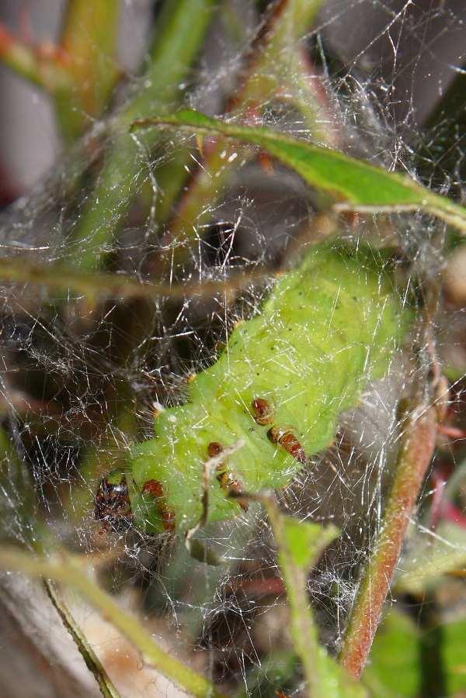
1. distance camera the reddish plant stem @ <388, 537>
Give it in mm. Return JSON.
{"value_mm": 128}
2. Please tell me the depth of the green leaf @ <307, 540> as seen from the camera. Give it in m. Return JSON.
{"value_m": 0.091}
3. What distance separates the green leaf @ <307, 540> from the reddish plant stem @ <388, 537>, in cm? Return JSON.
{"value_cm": 4.1}
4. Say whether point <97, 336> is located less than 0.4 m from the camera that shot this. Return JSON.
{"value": true}
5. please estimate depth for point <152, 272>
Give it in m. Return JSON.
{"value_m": 0.151}
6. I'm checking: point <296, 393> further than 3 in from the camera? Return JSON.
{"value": true}
